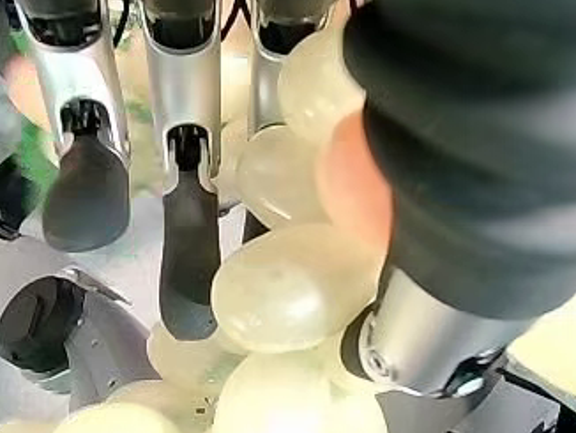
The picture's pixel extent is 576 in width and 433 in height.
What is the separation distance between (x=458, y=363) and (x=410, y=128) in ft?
0.138

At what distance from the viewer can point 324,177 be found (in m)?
0.090

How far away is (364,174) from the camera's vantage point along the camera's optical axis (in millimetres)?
78

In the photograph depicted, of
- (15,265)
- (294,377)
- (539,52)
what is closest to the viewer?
(539,52)

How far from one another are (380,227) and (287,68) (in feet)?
0.180

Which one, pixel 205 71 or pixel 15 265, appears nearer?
pixel 205 71

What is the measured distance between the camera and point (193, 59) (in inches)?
5.03

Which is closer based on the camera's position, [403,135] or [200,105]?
[403,135]

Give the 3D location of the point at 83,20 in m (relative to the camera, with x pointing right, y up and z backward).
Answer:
(-0.039, 0.037, -0.111)

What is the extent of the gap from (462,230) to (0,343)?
1.534 feet

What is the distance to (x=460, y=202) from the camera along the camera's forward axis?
0.065 metres

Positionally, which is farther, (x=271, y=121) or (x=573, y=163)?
(x=271, y=121)

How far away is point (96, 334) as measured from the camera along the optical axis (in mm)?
412

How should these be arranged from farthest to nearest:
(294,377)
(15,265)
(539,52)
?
1. (15,265)
2. (294,377)
3. (539,52)

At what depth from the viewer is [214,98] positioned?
5.44 inches

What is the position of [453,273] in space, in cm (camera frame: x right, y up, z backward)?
(2.2, -0.8, -7.5)

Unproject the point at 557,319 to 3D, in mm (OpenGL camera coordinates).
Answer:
(50, -20, -107)

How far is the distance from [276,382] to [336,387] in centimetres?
1.6

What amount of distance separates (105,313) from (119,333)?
3.0 cm

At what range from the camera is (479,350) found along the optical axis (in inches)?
3.38

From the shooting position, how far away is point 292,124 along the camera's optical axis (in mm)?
127

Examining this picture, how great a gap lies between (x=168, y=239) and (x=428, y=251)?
0.076m

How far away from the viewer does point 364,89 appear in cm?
7.1
